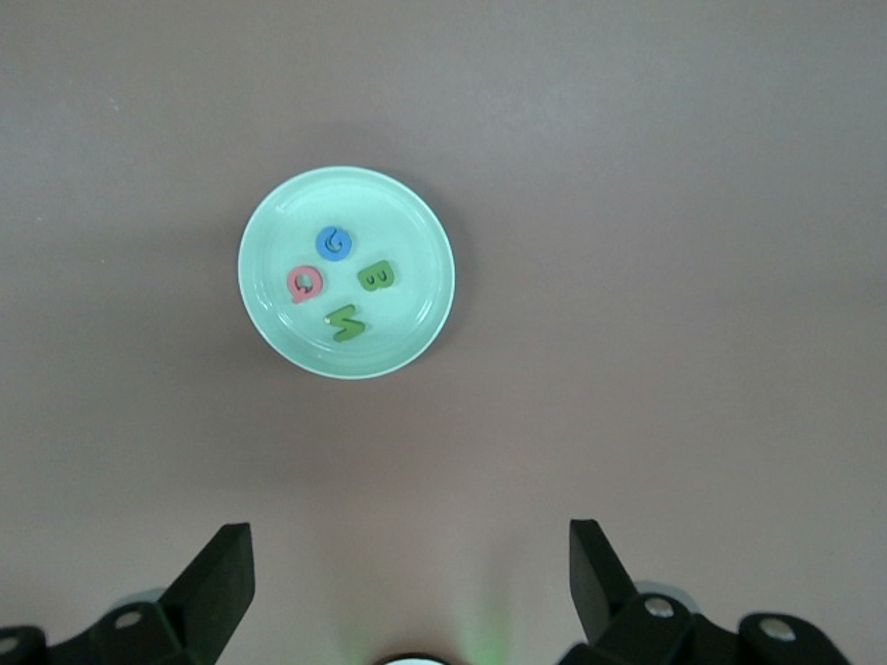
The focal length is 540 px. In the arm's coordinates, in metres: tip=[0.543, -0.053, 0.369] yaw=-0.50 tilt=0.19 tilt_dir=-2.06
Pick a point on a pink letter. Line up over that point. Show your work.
Pink letter: at (305, 283)
Where the gripper would land: (429, 280)
Error right in the image ≈ -0.119 m
Error up in the image ≈ -0.001 m
Image right, in the arm's axes = (cos(yaw), sin(yaw)) = (cos(-0.50), sin(-0.50)) = (0.878, -0.479)
Image up, in the arm's axes = (-sin(yaw), cos(yaw)) = (0.479, 0.878)
Move = error right × image right + error up × image up = -0.119 × (0.878, -0.479) + (-0.001) × (0.479, 0.878) = (-0.105, 0.056) m
New position = tip + move = (0.543, -0.053) + (-0.105, 0.056) = (0.438, 0.003) m
Distance to move = √((-0.105)² + 0.056²) = 0.119 m
Lined up already (within 0.02 m)? 0.119 ≥ 0.02, so no
